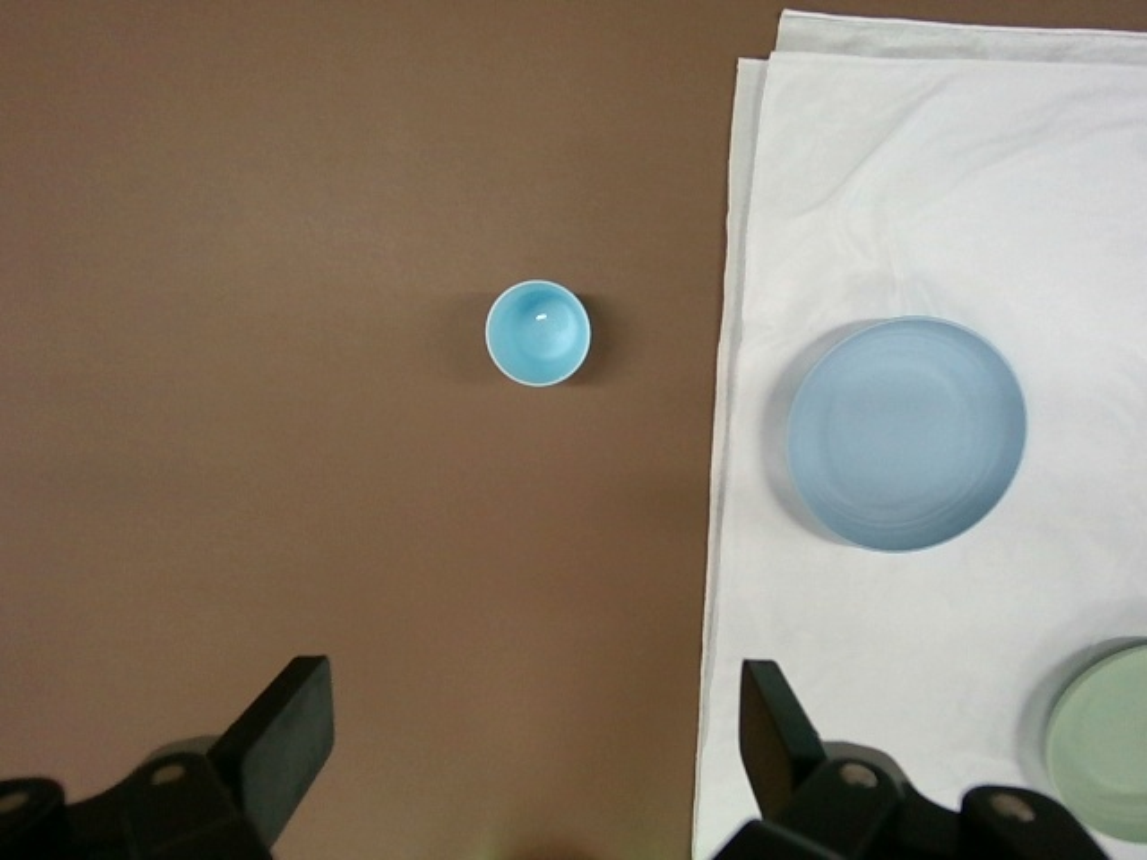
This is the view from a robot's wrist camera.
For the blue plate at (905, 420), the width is 19.5 centimetres.
